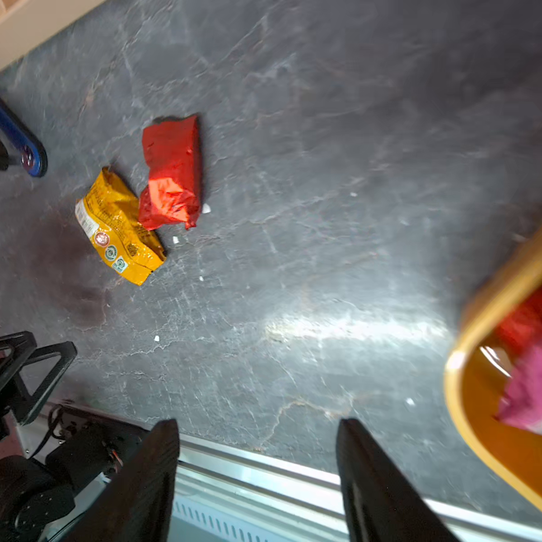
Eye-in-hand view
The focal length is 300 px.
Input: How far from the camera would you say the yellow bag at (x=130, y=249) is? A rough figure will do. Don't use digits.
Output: thirty centimetres
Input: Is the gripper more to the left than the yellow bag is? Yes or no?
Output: no
